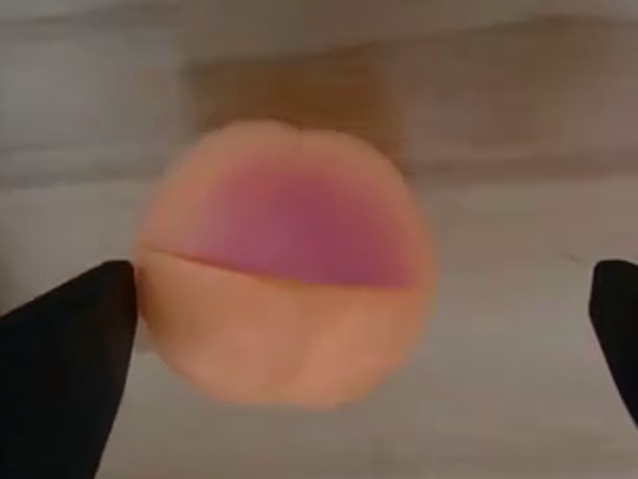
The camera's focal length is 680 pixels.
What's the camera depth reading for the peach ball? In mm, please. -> 108 mm
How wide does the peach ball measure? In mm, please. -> 50 mm
